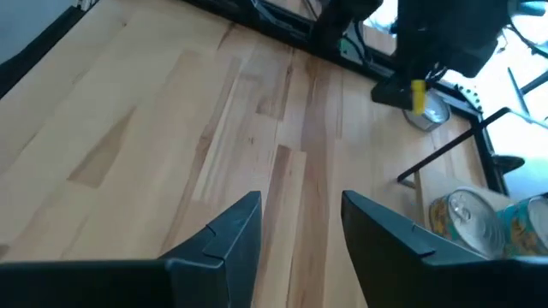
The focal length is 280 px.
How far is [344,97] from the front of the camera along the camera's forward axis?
1.630 ft

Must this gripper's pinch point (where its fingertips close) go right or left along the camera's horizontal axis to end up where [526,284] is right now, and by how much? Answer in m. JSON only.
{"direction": "right", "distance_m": 0.022}

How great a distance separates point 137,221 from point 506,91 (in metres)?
3.18

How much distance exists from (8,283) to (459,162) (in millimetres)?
607

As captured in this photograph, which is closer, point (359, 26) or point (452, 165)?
point (452, 165)

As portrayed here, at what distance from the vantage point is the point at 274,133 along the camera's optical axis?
0.41 metres

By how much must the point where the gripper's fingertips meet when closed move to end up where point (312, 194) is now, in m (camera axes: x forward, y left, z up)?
(0.268, -0.035, -0.036)

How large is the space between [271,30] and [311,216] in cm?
33.8

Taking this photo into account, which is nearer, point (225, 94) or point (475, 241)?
point (475, 241)

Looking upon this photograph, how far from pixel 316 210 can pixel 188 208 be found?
6.34 inches

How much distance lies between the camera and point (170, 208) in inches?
12.07

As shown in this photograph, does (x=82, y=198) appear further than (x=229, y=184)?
No

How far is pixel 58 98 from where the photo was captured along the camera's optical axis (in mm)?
322

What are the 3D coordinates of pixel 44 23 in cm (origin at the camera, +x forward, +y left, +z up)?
(36.2, 30.9, 17.2)

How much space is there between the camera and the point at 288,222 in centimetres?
34.5

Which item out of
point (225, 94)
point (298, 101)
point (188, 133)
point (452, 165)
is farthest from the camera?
point (452, 165)

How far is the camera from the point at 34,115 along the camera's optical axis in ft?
1.00

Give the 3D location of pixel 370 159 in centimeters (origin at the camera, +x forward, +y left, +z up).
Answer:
(44.3, -14.5, -0.8)

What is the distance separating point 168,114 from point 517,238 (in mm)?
464

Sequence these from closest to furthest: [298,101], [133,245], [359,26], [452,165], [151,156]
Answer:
[133,245] < [151,156] < [298,101] < [452,165] < [359,26]

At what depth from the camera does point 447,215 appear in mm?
343

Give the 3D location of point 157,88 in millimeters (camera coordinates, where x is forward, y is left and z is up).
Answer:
(374, 165, 89)

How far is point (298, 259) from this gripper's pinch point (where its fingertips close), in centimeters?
24.3

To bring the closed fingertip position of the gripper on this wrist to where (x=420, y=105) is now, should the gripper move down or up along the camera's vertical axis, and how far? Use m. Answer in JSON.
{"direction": "up", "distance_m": 0.079}

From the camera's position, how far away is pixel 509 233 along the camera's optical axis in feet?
1.13

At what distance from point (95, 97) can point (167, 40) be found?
144mm

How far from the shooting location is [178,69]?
40.2 centimetres
